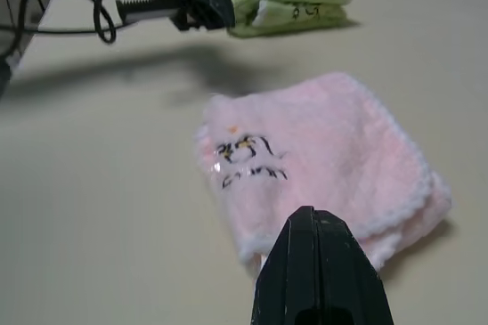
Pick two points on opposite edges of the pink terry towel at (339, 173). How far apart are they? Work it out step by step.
Real size ≈ 12.9 cm
Edges: (217, 197), (423, 157)
Apparent size = √((423 - 217)² + (197 - 157)²) = 210 px
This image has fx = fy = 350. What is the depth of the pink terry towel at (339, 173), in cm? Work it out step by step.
Distance = focal length × real size / apparent size = 350 × 12.9 / 210 = 21.5 cm
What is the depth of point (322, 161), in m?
0.213
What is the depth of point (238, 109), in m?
0.251
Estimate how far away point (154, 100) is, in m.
0.324
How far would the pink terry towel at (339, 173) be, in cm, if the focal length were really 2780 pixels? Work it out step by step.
Distance = focal length × real size / apparent size = 2780 × 12.9 / 210 = 170.8 cm
